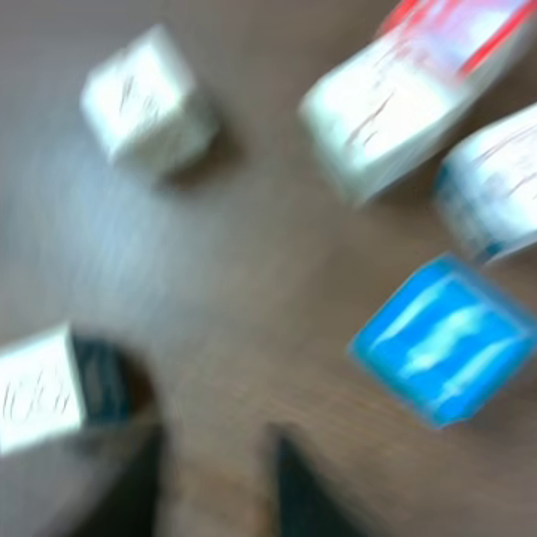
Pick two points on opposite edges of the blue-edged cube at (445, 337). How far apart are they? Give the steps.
Physical span ~ 3.2 cm
Edges: (397, 293), (499, 387)
Span in the image = sqrt((499 - 397)**2 + (387 - 293)**2) = 139 px
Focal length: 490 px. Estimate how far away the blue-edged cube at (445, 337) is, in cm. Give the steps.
Depth = focal length * physical span / span in the image = 490 * 3.2 / 139 = 11.3 cm
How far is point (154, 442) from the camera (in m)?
0.08
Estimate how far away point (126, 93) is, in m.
0.16
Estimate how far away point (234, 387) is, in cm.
15.8
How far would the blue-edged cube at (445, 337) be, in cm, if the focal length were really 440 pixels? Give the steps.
Depth = focal length * physical span / span in the image = 440 * 3.2 / 139 = 10.1 cm
